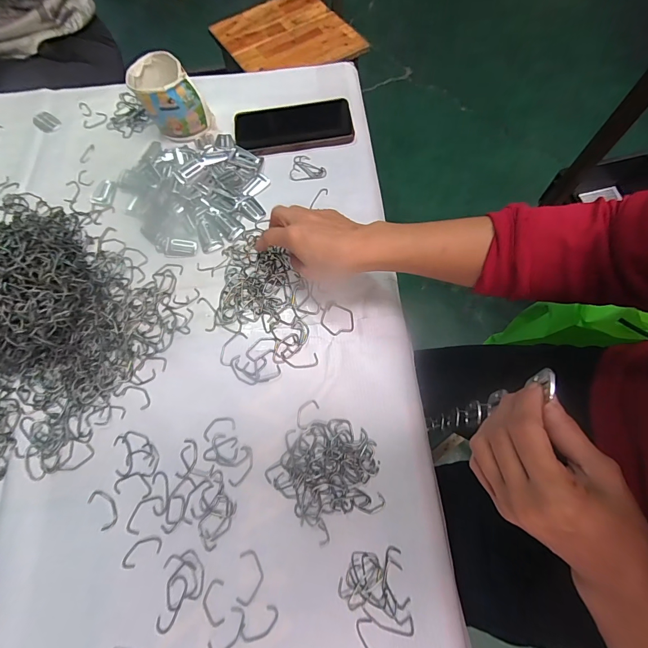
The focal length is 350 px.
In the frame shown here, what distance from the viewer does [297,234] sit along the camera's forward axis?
342 millimetres

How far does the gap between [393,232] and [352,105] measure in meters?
0.30

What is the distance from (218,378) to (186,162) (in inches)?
11.89

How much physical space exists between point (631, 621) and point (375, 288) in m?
0.32

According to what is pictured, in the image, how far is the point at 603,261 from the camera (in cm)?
26.7

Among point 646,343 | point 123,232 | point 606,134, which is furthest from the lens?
point 606,134

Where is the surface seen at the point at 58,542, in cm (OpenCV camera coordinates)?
(-25.1, 20.7, 33.0)

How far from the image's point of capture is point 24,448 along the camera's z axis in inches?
14.01

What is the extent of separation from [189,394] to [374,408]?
0.20 meters

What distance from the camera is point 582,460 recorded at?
215 millimetres

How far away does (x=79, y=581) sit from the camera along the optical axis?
0.32 m

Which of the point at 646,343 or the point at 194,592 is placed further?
the point at 646,343

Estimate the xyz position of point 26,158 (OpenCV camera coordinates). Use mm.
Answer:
(-440, -246, 516)

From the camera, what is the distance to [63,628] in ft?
1.00

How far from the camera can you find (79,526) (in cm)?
33.4

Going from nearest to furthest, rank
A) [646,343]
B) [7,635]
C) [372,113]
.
[7,635] < [646,343] < [372,113]

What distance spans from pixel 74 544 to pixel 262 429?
0.661 feet

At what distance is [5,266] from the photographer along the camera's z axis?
358 mm

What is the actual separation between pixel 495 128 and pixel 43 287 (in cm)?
189.3

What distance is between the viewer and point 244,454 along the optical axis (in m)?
0.35

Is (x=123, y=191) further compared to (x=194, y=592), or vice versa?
(x=123, y=191)

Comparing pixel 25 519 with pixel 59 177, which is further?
pixel 59 177

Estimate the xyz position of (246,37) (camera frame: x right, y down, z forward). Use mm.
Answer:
(-193, -713, 866)
